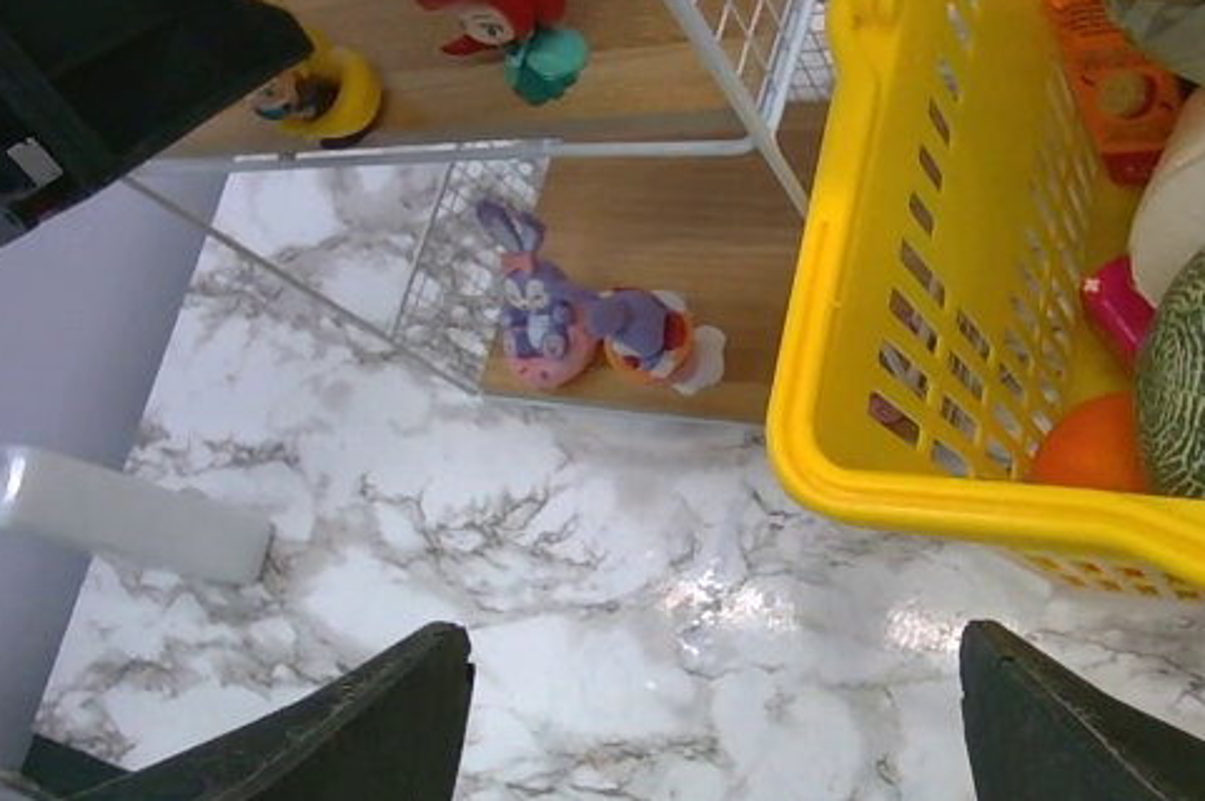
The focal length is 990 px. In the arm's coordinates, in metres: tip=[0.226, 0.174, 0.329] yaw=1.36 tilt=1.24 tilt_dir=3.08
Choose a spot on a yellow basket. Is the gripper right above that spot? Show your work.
Yellow basket: pixel (963, 209)
Going straight down, the gripper lands at: (1034, 782)
Offset right in the picture ≈ 0.022 m, after correcting for the viewing angle (in raw pixels, the point is left of the landing spot)
Offset up in the picture ≈ 0.163 m
Picture right, in the arm's axes = (cos(yaw), sin(yaw)) = (cos(1.36), sin(1.36)) = (0.209, 0.978)
Picture up, in the arm's axes = (-sin(yaw), cos(yaw)) = (-0.978, 0.209)
Move = offset right × picture right + offset up × picture up = 0.022 × (0.209, 0.978) + 0.163 × (-0.978, 0.209) = (-0.155, 0.056) m
New position = tip + move = (0.226, 0.174) + (-0.155, 0.056) = (0.071, 0.230) m
Length of the move = √((-0.155)² + 0.056²) = 0.165 m
Lined up (within 0.02 m)? 0.165 ≥ 0.02, so no
